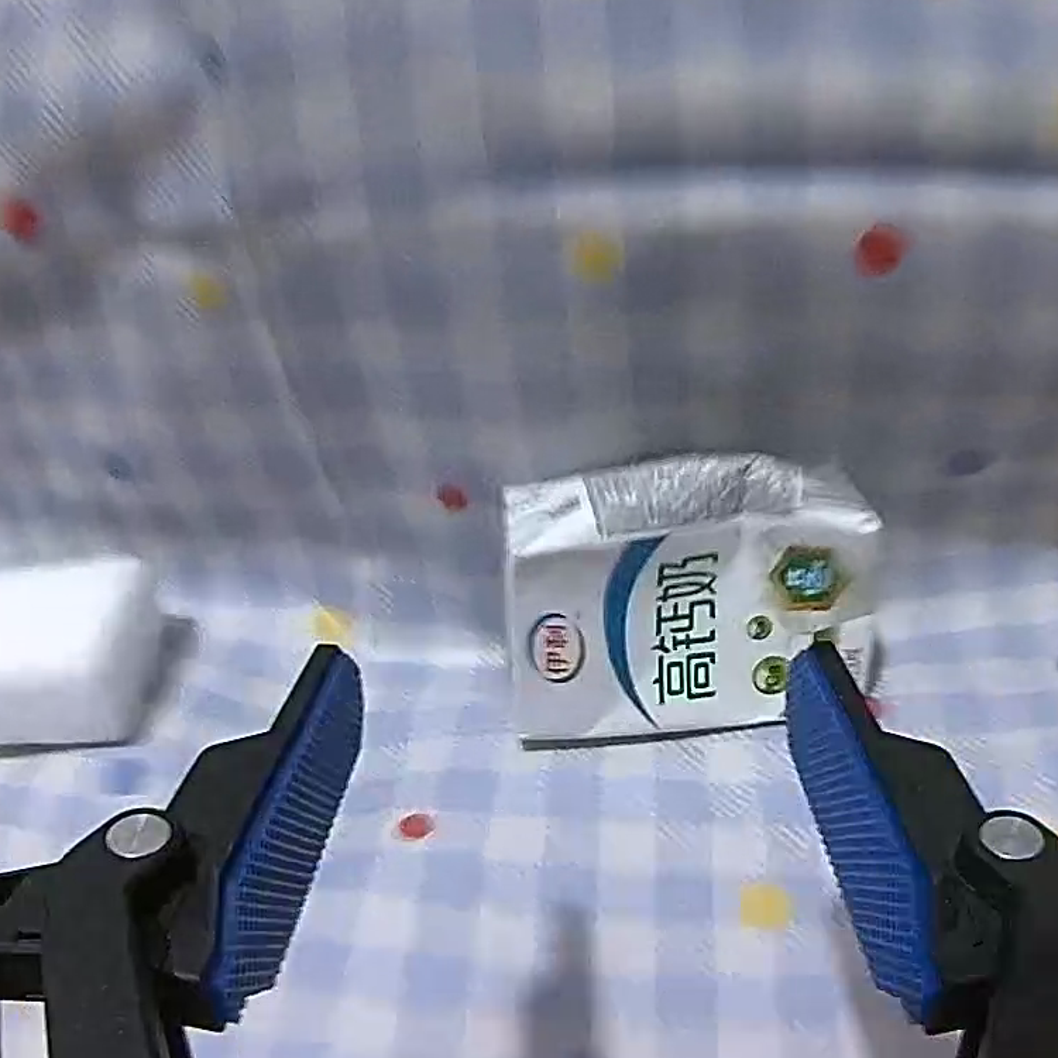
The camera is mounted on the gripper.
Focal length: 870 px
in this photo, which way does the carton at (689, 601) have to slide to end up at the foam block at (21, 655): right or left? left
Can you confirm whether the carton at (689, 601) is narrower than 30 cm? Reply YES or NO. YES
